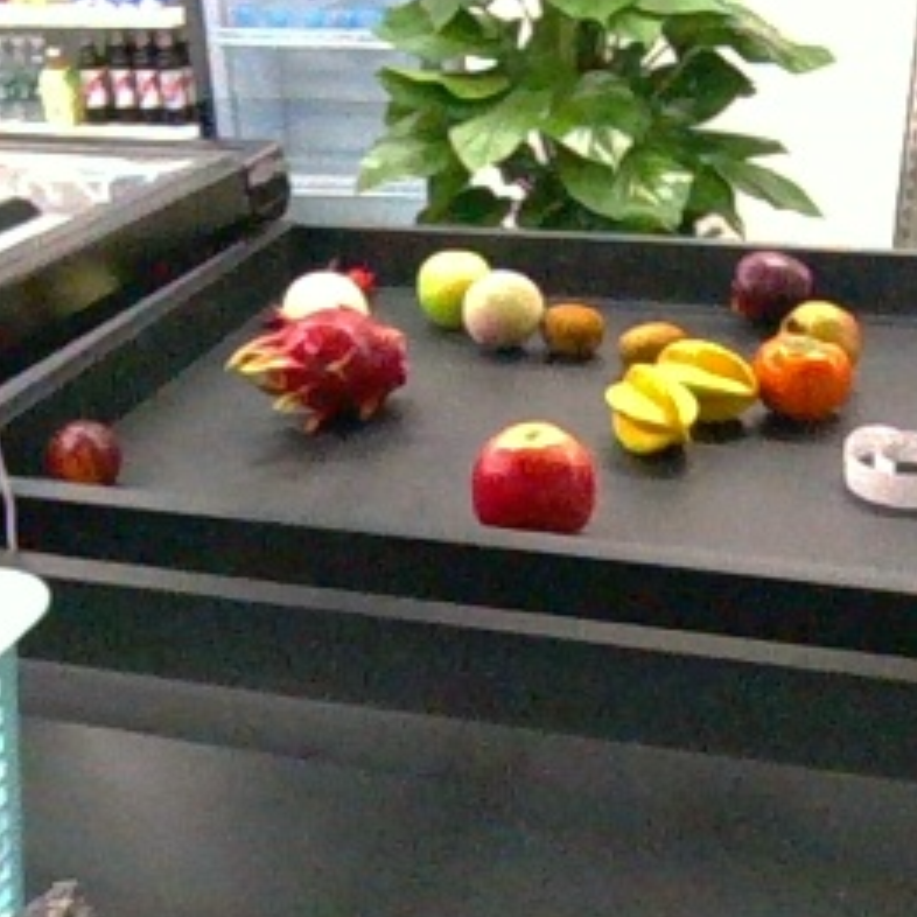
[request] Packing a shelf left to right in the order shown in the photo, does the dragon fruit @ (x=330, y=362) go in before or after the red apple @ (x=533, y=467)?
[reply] before
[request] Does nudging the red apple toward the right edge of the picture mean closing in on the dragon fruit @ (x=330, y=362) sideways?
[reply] no
